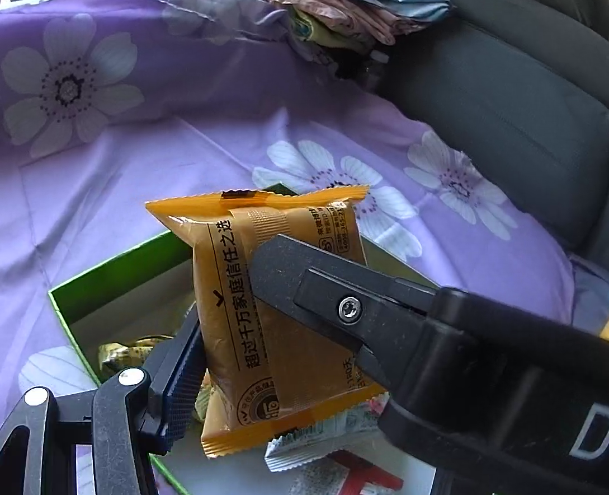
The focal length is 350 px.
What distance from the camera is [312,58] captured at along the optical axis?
2.113 ft

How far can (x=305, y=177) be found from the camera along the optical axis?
0.439 meters

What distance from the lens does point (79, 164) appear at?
0.337 m

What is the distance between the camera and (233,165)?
1.326 ft

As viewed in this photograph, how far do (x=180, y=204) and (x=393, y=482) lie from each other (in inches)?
7.72

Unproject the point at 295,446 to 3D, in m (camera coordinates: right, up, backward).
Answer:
(-0.004, -0.102, -0.156)

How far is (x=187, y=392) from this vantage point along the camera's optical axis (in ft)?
0.271

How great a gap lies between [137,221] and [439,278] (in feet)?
1.046

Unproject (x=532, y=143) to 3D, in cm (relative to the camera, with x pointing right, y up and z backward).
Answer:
(47.2, 20.4, -57.2)

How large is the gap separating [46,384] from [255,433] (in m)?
0.181

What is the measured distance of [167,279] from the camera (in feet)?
0.766

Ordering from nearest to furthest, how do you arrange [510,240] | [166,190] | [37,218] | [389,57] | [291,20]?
[37,218] → [166,190] → [510,240] → [291,20] → [389,57]

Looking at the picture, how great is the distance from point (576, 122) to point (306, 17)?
613mm

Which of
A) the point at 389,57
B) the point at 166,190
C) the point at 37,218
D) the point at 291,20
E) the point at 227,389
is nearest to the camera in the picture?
the point at 227,389

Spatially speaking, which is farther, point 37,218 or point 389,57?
point 389,57

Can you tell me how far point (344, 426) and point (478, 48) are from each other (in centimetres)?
82.7

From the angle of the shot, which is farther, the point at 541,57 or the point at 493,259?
the point at 541,57

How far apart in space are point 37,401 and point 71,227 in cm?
27.2

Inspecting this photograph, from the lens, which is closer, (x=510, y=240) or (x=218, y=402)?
(x=218, y=402)

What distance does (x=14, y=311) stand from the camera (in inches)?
7.85

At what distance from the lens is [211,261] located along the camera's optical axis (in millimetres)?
94

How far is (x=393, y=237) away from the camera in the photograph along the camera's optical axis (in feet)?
1.303

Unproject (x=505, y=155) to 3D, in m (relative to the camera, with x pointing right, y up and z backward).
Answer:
(0.413, 0.179, -0.599)
